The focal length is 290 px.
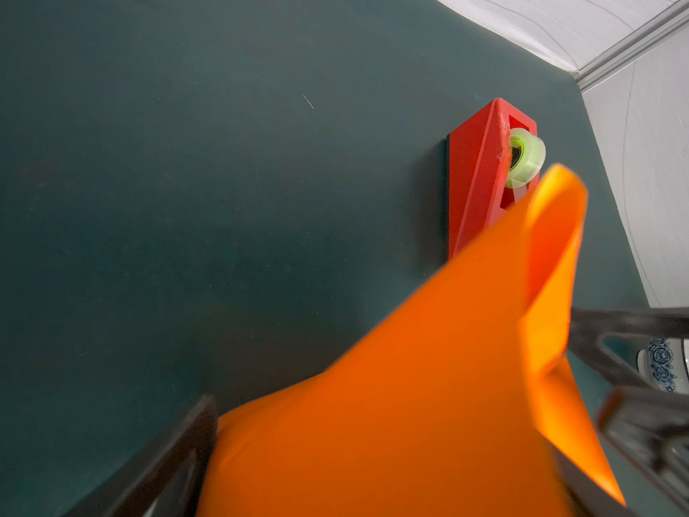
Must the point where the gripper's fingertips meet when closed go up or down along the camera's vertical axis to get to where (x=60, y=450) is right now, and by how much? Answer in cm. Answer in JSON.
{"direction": "down", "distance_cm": 3.9}

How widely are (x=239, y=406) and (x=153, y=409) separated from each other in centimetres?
4.5

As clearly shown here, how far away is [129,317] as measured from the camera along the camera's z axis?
164mm

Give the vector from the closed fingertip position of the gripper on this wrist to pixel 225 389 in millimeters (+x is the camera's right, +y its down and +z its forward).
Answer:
(-71, 26, 82)

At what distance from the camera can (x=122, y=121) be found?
7.21 inches

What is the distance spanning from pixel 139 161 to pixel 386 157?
0.650 ft

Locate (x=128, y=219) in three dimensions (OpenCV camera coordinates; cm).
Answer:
(-13.0, -2.2, 17.4)

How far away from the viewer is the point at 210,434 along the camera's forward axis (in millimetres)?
90

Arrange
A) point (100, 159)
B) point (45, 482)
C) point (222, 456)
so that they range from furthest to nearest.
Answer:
point (100, 159)
point (45, 482)
point (222, 456)

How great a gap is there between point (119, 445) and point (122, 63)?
0.219 m

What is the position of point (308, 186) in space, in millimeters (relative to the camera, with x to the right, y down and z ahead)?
(-29, -55, 233)

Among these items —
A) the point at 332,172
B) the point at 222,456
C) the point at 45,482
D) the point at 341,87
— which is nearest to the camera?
the point at 222,456

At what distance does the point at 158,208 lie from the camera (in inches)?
7.16

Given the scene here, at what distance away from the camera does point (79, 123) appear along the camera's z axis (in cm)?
17.3

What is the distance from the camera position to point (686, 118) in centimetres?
43.8

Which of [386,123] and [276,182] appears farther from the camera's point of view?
[386,123]

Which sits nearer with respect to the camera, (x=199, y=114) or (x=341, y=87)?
(x=199, y=114)

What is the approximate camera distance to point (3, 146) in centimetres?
15.5

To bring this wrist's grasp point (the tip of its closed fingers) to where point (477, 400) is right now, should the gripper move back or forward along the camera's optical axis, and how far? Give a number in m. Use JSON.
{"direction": "back", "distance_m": 0.052}

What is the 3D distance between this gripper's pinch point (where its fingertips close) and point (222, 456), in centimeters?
3.6

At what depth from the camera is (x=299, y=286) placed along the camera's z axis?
0.696ft

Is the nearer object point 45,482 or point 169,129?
point 45,482

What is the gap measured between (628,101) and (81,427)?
0.786m

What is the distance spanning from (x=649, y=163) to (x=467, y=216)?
0.447 meters

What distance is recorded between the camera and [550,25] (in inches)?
17.96

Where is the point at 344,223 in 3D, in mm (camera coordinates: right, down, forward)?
(0, -28, 240)

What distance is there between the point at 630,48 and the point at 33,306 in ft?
2.669
